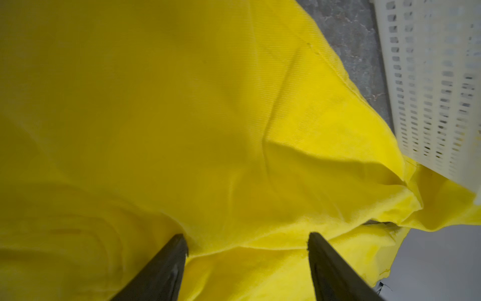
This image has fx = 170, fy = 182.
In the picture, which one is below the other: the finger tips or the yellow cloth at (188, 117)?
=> the finger tips
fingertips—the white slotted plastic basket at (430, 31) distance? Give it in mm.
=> ~212 mm
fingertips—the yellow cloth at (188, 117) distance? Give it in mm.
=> ~74 mm
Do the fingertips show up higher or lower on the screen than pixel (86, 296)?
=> higher
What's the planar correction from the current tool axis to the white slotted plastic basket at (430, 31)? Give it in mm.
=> right: 154 mm, then up: 105 mm
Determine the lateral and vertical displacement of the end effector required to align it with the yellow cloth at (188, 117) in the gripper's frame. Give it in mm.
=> left: 31 mm, then up: 59 mm
